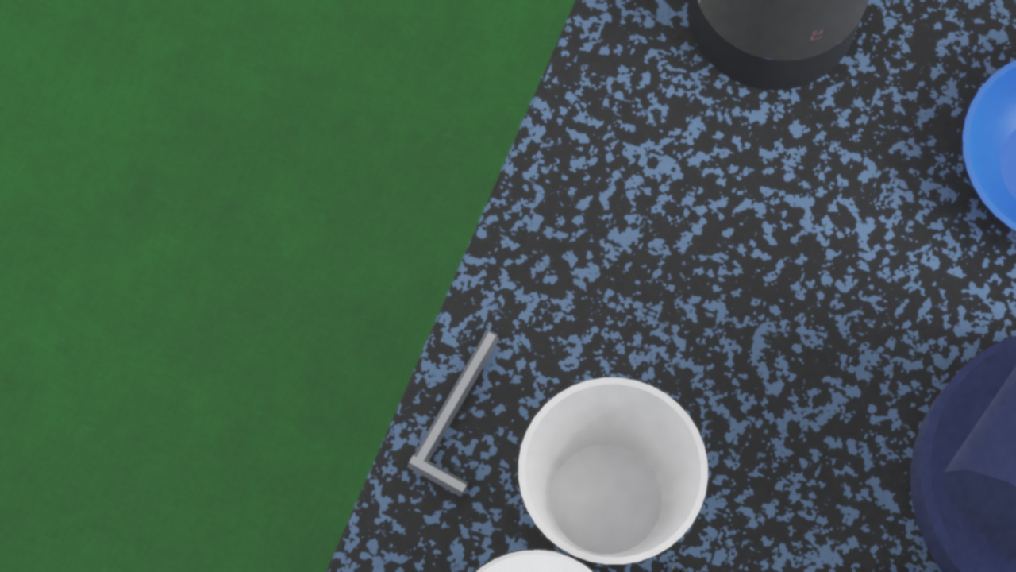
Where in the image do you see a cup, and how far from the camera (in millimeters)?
(613, 470), 1025 millimeters

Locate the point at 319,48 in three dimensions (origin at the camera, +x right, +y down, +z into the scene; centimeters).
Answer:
(-15.8, -19.8, 177.7)

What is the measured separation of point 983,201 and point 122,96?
36.36 inches

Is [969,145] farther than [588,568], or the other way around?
[969,145]

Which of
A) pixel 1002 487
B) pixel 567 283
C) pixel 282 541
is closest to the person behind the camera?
pixel 1002 487

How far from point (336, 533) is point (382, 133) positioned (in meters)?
0.334

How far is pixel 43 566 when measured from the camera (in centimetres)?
165.7

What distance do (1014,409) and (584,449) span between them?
22.6 cm

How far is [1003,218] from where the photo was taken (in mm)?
1031

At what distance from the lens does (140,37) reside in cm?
178.0

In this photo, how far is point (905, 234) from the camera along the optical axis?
1.063m

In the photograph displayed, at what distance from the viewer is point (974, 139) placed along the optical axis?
1.053 m

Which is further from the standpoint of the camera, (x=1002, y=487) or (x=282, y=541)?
(x=282, y=541)

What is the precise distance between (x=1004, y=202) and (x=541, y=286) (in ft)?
0.768

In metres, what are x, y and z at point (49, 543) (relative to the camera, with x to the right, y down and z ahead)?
(-0.359, 0.201, 1.662)

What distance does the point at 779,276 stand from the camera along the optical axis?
41.60 inches

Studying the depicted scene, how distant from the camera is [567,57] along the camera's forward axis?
1089mm

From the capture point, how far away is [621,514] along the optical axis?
1.020 metres
